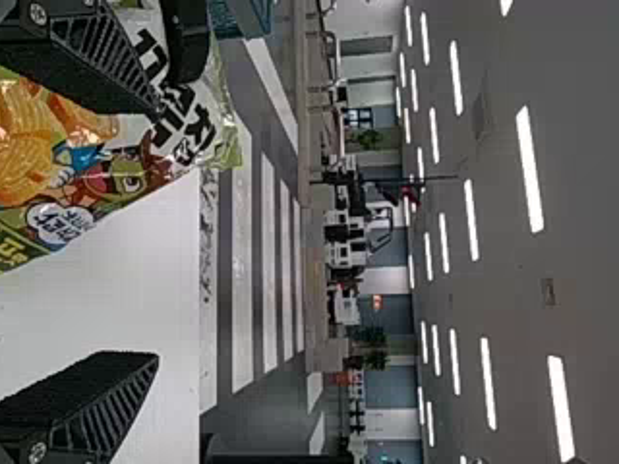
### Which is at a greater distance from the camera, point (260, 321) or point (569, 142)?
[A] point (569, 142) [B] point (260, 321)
[B]

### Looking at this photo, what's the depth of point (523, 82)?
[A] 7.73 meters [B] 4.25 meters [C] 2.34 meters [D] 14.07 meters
[B]

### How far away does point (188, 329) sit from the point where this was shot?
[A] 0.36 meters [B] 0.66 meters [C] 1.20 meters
[B]

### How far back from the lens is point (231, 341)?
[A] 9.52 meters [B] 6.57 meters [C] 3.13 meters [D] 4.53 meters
[C]

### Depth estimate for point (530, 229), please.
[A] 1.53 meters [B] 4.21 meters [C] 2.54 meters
[B]

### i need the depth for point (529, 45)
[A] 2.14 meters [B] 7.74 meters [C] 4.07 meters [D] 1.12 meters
[C]

